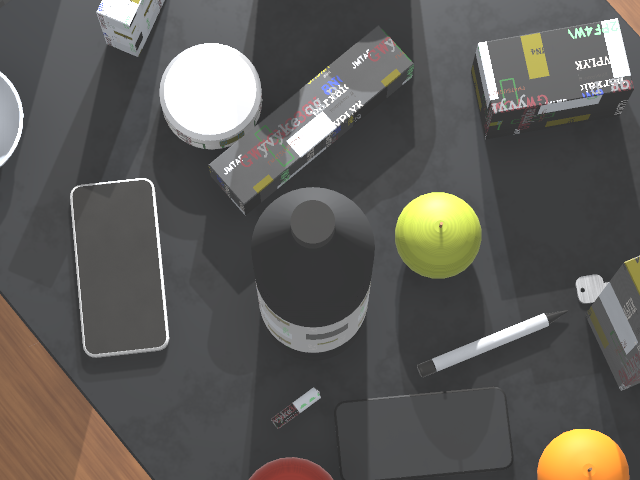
Is the distance from the camera to the box at <311, 120> greater than the distance to the bottle at <313, 271>?
yes
Is point <11, 367> farther from the camera than the key at <590, 288>?
yes
Tell me if point <88, 199> is farther away than point <18, 452>.
no
How far off is point <211, 133> from whoever took this picture? I need it in metres. Leave out the unit.
1.58
